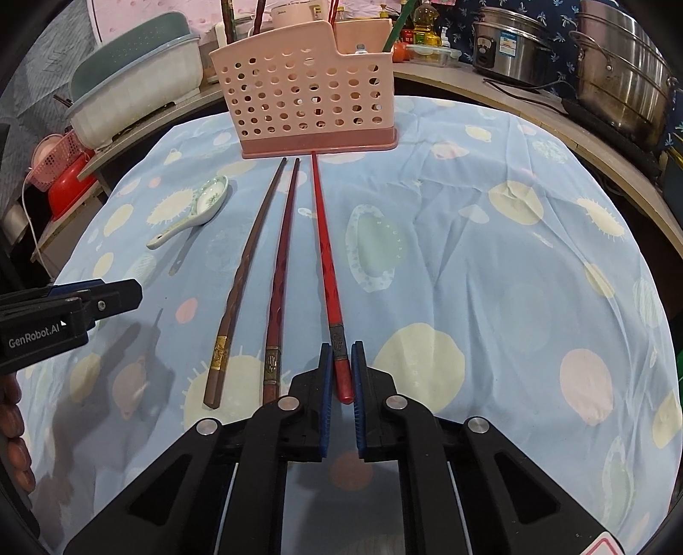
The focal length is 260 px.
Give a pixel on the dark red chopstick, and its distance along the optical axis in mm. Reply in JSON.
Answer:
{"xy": [281, 260], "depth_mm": 167}

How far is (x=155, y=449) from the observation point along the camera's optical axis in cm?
9.8

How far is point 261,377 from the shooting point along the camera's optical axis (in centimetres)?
12.5

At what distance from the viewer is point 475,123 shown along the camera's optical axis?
0.27 metres

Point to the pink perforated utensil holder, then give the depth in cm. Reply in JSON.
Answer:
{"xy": [307, 89], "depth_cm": 20.0}

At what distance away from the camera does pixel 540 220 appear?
0.16 meters

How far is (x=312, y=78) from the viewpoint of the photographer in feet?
0.62

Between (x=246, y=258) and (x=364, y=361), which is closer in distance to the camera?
(x=364, y=361)

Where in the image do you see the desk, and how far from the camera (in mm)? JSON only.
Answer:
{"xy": [490, 265], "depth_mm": 145}

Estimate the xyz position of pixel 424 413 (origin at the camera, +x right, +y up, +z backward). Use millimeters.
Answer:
(24, -37, -69)

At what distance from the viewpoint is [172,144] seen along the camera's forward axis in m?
0.34

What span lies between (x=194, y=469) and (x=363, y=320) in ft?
0.35

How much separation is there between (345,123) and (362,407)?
0.831ft

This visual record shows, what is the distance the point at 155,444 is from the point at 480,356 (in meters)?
0.18

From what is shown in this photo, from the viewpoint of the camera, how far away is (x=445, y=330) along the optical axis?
0.13 m

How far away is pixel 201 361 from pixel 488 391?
0.15m

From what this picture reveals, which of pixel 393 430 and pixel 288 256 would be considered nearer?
pixel 393 430

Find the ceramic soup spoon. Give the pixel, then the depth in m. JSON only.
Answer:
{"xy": [200, 205], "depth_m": 0.218}

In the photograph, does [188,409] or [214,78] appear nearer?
[188,409]

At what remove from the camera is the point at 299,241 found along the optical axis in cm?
17.7

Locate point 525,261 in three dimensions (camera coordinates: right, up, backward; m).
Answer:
(0.118, 0.017, -0.143)

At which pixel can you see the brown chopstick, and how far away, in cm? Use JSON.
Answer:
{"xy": [240, 273], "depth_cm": 16.4}
